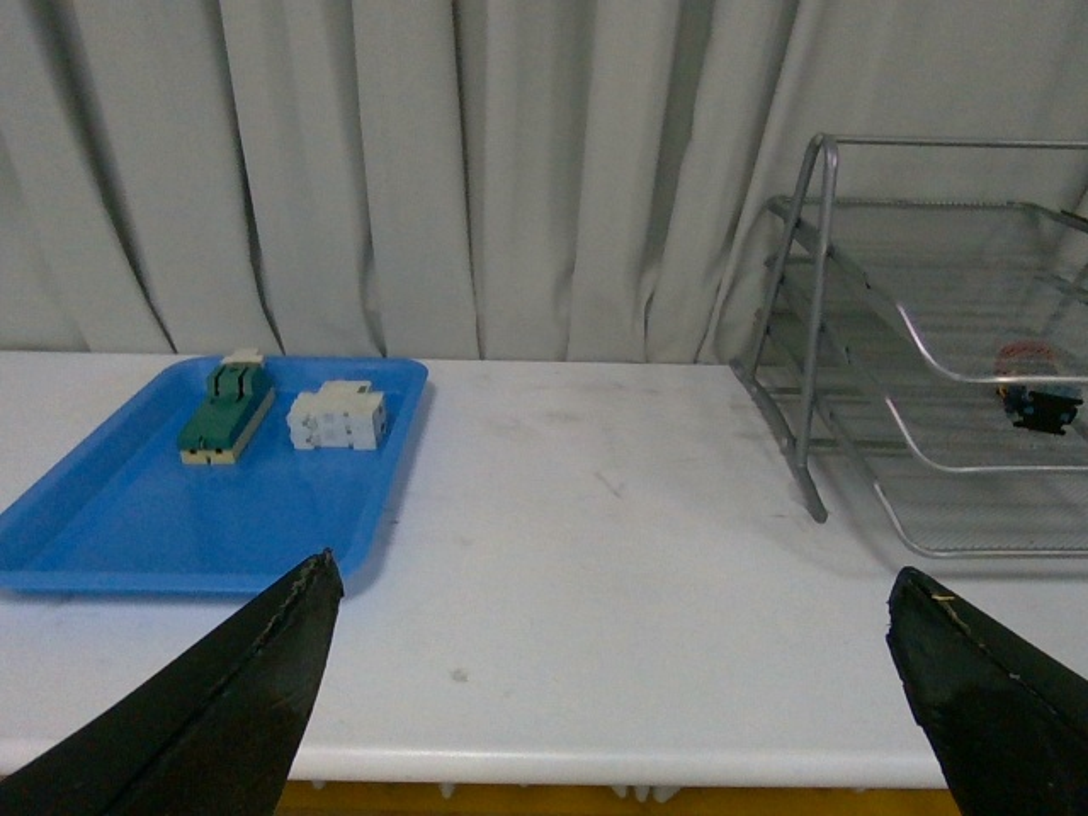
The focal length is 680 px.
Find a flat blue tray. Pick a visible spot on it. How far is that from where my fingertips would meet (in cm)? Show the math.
Where the fingertips would meet: at (603, 561), depth: about 10.2 cm
Flat blue tray: at (102, 527), depth: about 50.7 cm
Ahead = object depth - fingertip depth = 50.7 - 10.2 = 40.5 cm
Right of the fingertips: about -34.1 cm
Down from the fingertips: about 6.1 cm
Total distance = sqrt(ahead^2 + right^2 + down^2) = sqrt(40.5^2 + (-34.1)^2 + 6.1^2) = 53.3 cm
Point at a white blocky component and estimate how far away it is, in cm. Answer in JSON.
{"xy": [335, 417], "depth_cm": 58.3}
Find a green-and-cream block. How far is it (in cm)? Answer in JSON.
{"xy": [226, 417], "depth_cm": 58.5}
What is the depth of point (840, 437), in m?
0.523
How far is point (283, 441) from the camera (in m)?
0.610
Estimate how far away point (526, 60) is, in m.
0.576
